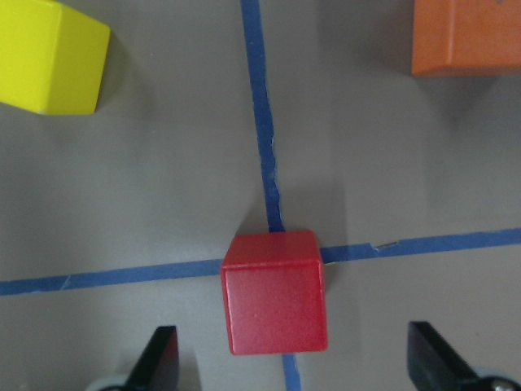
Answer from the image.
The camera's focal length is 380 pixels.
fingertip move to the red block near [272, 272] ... 0.7 centimetres to the left, 1.9 centimetres up, 2.2 centimetres forward
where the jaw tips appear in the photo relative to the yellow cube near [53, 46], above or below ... below
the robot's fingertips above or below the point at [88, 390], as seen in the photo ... above
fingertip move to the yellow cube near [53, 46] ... 10.3 centimetres to the left, 12.2 centimetres up, 1.8 centimetres forward
